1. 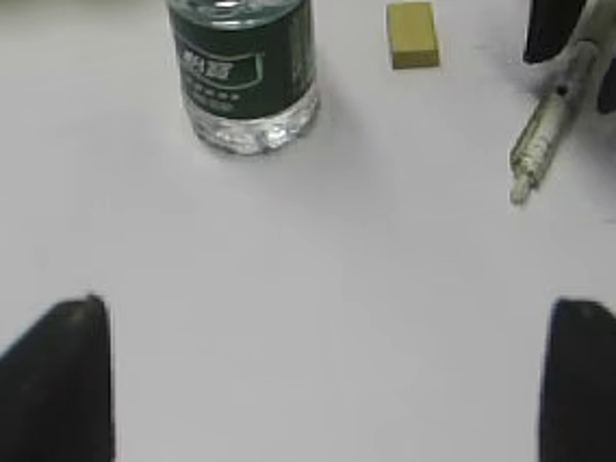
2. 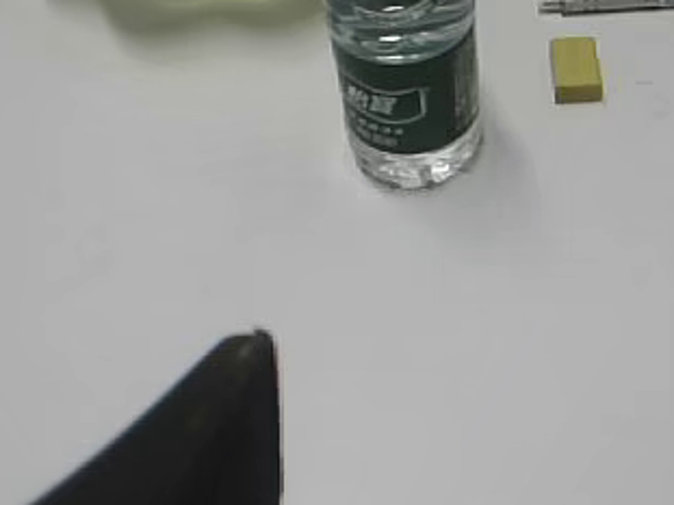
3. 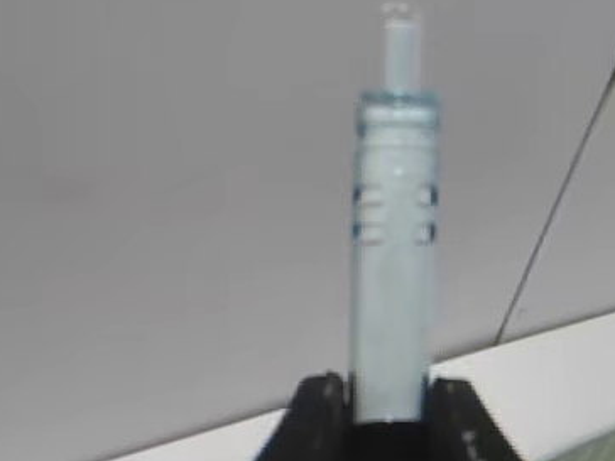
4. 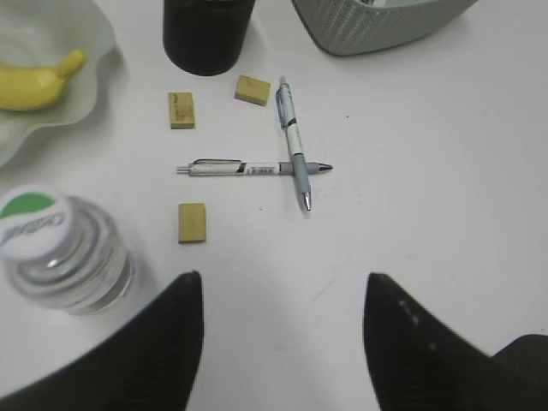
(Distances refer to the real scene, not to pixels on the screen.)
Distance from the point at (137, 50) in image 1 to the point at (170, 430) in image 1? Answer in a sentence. The distance is about 191 mm.
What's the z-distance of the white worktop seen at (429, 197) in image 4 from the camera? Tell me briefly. 428 mm or so.
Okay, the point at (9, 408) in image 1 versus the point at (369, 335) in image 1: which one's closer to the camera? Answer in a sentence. That's the point at (9, 408) in image 1.
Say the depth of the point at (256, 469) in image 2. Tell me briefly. Approximately 114 mm.
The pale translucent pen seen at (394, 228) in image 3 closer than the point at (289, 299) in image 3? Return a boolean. True
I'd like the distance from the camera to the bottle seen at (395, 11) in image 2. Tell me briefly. Looks like 371 mm.
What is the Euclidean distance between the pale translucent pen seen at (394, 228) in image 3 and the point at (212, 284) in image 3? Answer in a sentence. I get 216 mm.
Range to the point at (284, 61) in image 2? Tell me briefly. Somewhere near 512 mm.
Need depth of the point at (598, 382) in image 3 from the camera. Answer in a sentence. I'd say 418 mm.
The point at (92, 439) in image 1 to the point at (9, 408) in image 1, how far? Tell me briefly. About 20 mm apart.
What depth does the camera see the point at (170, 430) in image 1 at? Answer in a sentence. Its depth is about 384 mm.
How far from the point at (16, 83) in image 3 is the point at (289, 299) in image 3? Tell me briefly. approx 155 mm
